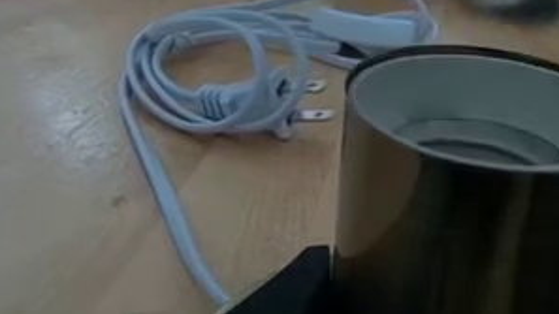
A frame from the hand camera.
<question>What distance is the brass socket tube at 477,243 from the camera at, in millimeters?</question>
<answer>Approx. 72 mm.</answer>
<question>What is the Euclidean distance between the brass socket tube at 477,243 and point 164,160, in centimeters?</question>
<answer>Approx. 16 cm.</answer>
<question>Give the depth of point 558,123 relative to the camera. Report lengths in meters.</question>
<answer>Approx. 0.09 m.</answer>
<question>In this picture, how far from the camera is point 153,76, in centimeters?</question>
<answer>Approx. 27 cm.</answer>
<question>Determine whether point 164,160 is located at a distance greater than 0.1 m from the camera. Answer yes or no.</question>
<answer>Yes.</answer>
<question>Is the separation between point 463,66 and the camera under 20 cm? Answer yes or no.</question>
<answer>Yes.</answer>
